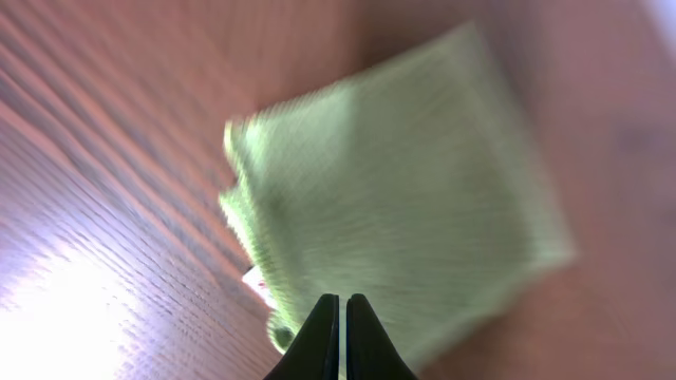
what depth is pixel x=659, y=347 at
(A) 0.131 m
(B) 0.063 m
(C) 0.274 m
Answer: (C)
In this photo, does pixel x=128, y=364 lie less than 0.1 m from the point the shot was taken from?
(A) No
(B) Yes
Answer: (A)
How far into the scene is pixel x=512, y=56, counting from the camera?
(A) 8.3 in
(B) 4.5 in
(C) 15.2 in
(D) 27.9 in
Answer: (A)
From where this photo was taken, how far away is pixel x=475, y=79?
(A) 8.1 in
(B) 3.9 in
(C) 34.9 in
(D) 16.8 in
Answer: (A)
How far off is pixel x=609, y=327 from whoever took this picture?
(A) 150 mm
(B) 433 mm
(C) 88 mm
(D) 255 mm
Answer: (D)
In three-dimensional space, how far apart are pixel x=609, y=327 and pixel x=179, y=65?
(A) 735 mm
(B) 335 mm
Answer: (B)
